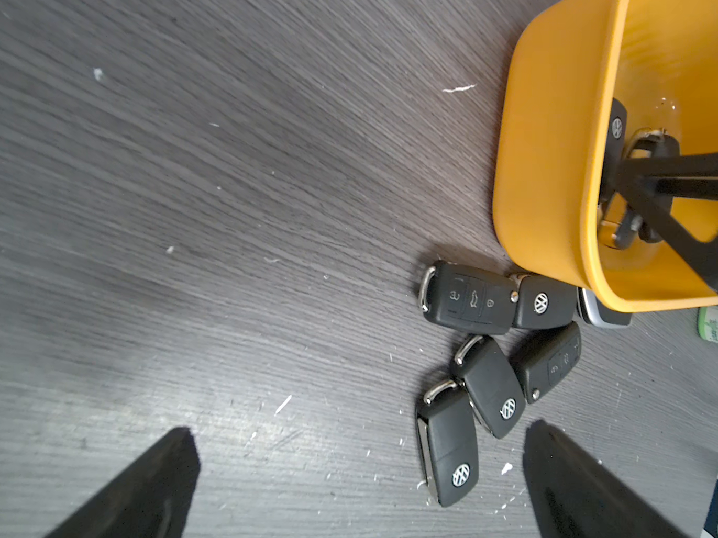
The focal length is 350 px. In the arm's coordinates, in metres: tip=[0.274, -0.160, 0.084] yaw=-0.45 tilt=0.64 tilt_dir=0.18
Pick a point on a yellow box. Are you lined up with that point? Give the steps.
Yellow box: at (656, 39)
Where the gripper would land if lowered straight down: (273, 355)
Gap right in the picture ≈ 0.250 m
Gap up in the picture ≈ 0.164 m
Picture right, in the arm's axes = (cos(yaw), sin(yaw)) = (cos(-0.45), sin(-0.45)) = (0.900, -0.435)
Picture up, in the arm's axes = (-sin(yaw), cos(yaw)) = (0.435, 0.900)
Move = gap right · picture right + gap up · picture up = 0.250 · (0.900, -0.435) + 0.164 · (0.435, 0.900) = (0.296, 0.039) m
Target = tip + move = (0.274, -0.160) + (0.296, 0.039) = (0.570, -0.121) m
Length of the move = √(0.296² + 0.039²) = 0.299 m
Lined up (within 0.02 m)? 0.299 ≥ 0.02, so no
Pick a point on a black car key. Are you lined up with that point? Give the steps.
Black car key: at (482, 370)
Where the gripper would land if lowered straight down: (273, 355)
Gap right in the picture ≈ 0.118 m
Gap up in the picture ≈ -0.028 m
Picture right, in the arm's axes = (cos(yaw), sin(yaw)) = (cos(-0.45), sin(-0.45)) = (0.900, -0.435)
Picture up, in the arm's axes = (-sin(yaw), cos(yaw)) = (0.435, 0.900)
Move = gap right · picture right + gap up · picture up = 0.118 · (0.900, -0.435) + (-0.028) · (0.435, 0.900) = (0.094, -0.077) m
Target = tip + move = (0.274, -0.160) + (0.094, -0.077) = (0.368, -0.237) m
Length of the move = √(0.094² + (-0.077)²) = 0.122 m
Lined up (within 0.02 m)? 0.122 ≥ 0.02, so no
